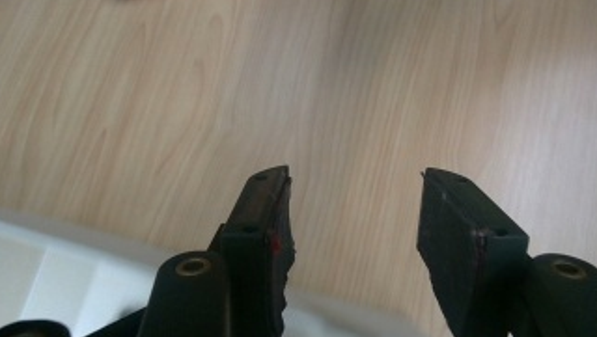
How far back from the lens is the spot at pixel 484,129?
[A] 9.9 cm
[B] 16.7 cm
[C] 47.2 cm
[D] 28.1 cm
D
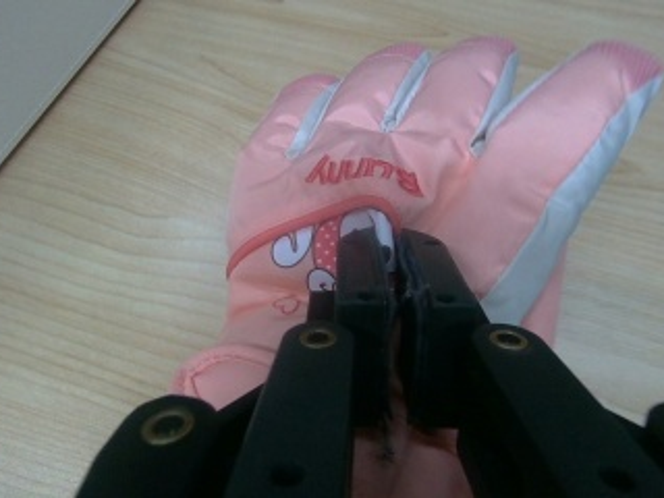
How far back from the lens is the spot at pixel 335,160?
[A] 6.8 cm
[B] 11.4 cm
B
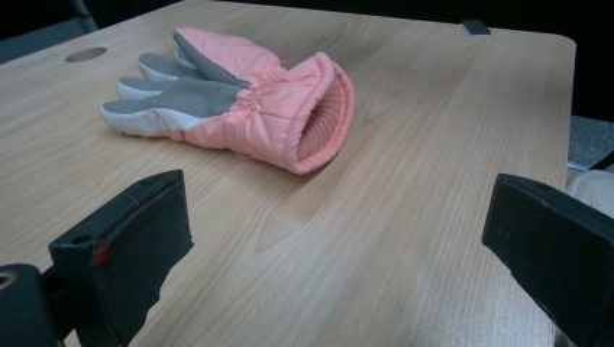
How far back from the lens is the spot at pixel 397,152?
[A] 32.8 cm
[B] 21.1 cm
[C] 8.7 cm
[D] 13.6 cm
B
